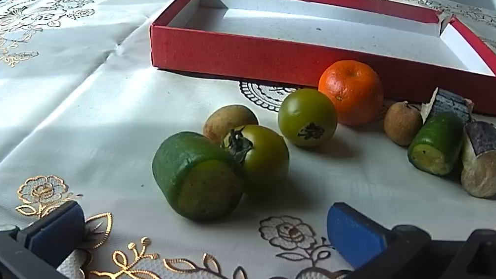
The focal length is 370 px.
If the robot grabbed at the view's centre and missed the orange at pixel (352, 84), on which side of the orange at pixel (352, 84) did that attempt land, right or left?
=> left
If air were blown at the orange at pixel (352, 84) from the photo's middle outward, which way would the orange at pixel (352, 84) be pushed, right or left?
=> right
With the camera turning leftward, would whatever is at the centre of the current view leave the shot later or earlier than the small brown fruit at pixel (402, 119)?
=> later
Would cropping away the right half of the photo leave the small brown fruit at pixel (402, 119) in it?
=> no
